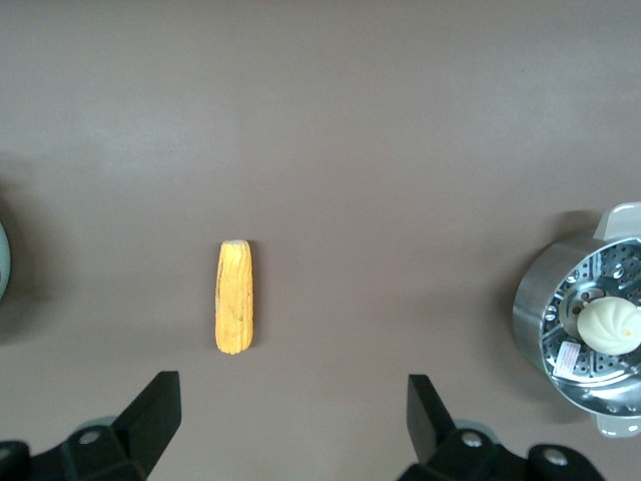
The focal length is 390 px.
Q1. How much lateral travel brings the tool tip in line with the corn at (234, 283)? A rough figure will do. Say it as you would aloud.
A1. Left by four inches.

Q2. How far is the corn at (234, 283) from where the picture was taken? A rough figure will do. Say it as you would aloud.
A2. Twenty inches.

